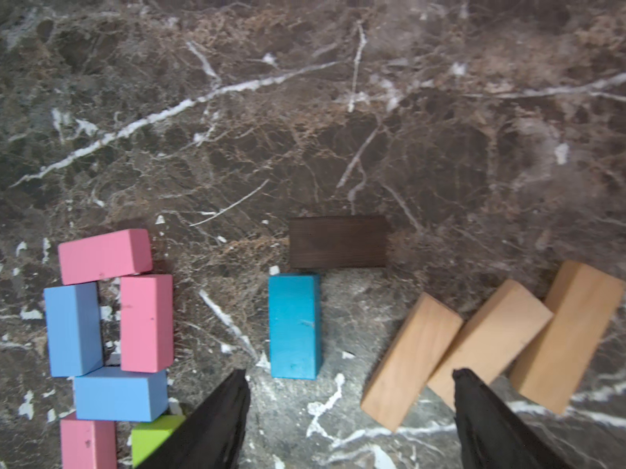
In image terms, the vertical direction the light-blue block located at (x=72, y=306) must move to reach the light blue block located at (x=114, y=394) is down.
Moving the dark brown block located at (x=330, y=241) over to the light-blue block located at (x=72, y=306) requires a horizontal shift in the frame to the left.
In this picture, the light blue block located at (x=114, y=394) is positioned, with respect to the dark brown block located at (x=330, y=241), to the left.
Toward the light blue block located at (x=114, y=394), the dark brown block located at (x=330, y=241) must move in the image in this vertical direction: down.
